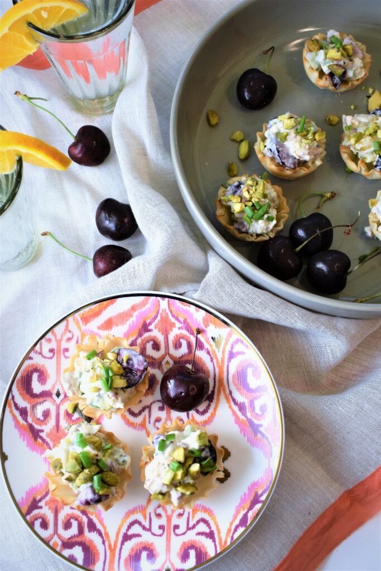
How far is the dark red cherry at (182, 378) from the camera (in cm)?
45.0
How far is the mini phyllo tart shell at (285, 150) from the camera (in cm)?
49.1
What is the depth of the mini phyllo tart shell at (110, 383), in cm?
46.0
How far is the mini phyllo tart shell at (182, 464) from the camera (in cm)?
44.1
